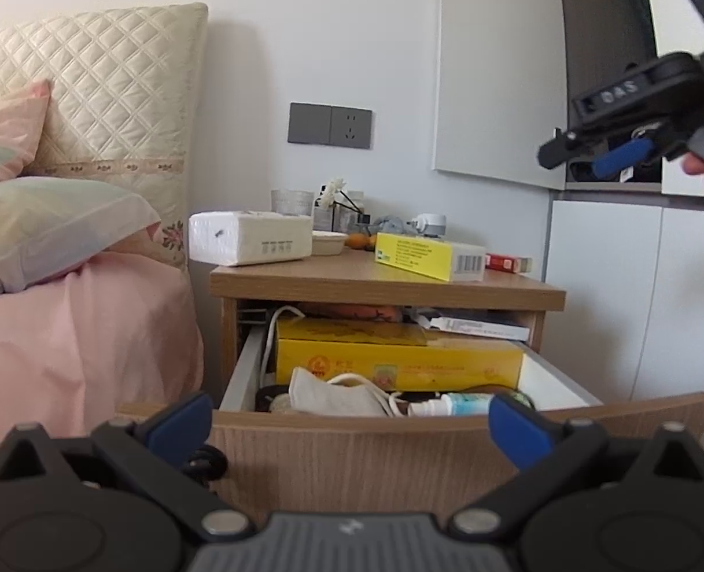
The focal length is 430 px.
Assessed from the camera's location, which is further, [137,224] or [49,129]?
[49,129]

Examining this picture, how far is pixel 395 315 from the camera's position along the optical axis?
53.6cm

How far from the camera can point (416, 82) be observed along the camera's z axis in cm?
86.9

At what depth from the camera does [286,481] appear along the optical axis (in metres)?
0.202

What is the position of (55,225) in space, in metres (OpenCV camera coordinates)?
(-0.324, -0.068, 0.383)

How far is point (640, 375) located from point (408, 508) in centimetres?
70.1

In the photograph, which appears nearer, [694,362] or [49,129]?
[694,362]

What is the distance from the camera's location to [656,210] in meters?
0.646

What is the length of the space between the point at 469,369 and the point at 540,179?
68.5cm

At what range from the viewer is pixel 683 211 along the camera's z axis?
0.580m

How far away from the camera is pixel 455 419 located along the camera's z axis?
21.1 centimetres

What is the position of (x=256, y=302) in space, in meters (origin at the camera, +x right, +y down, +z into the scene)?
(-0.112, 0.019, 0.493)

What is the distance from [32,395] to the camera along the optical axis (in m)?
0.206

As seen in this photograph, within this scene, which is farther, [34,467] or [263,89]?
[263,89]

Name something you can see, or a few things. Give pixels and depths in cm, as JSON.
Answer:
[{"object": "mask", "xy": [335, 395], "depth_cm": 37.6}, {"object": "drawer", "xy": [416, 456], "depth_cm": 20.5}, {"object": "bed", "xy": [40, 351], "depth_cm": 24.2}]

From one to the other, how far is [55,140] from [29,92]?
118mm

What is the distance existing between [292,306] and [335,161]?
0.467 metres

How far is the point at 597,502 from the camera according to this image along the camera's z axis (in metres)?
0.056
